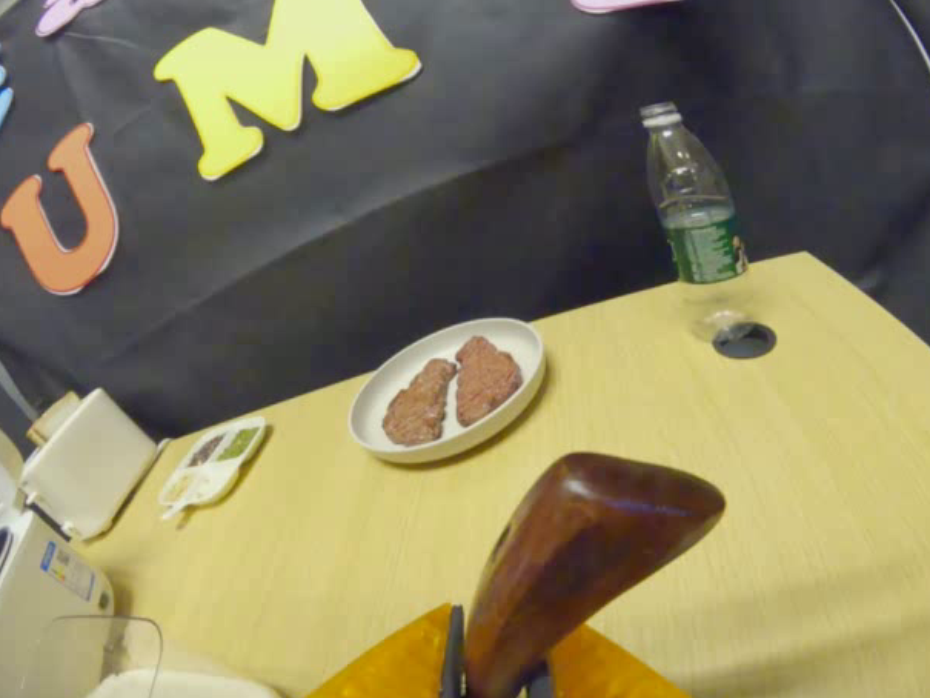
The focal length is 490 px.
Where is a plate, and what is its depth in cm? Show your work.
Location: (500, 331)
Edge pixels: (354, 439), (541, 345)
Size in pixels = sqrt((541 - 354)^2 + (439 - 345)^2) = 209 px
Physical size ≈ 19.8 cm
Depth = focal length * physical size / size in pixels = 490 * 19.8 / 209 = 46.4 cm
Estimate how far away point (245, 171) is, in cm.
52.8
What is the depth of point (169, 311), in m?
0.64
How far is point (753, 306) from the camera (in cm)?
37.6
